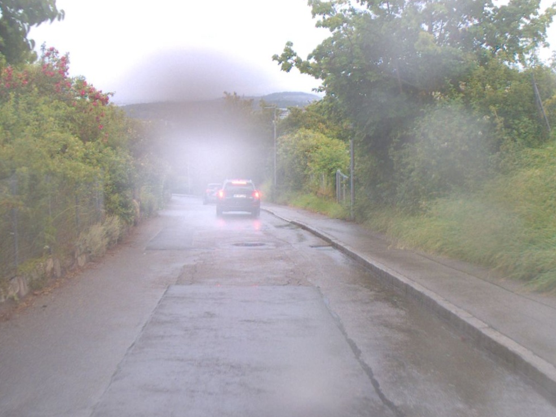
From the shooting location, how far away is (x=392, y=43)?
22.1 metres

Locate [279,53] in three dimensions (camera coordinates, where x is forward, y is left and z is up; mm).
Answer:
(22829, -32, 3717)

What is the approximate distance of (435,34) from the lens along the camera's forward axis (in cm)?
2224

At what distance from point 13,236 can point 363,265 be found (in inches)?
266

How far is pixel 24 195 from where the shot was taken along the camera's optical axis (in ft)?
36.6

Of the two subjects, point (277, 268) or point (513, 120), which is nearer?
point (277, 268)

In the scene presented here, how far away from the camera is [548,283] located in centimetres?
1051

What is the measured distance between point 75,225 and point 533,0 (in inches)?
497

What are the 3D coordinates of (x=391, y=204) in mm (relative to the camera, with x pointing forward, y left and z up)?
(23450, -2940, 111)

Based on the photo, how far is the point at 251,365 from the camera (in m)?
7.28

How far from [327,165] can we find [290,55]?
661 inches

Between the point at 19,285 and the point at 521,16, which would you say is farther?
the point at 521,16

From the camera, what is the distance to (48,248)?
1246cm

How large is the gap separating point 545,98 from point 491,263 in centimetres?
807

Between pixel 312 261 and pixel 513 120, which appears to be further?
pixel 513 120

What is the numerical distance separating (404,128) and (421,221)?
4671 mm

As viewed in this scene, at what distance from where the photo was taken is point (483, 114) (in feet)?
65.5

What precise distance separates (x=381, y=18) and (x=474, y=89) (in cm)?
349

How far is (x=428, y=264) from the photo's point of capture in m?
13.8

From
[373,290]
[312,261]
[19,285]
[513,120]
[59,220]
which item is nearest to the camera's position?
[19,285]

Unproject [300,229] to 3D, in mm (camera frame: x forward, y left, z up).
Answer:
(26241, -638, -558)

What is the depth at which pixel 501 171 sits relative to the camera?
1924 centimetres

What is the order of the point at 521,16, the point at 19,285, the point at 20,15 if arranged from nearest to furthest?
the point at 20,15, the point at 19,285, the point at 521,16
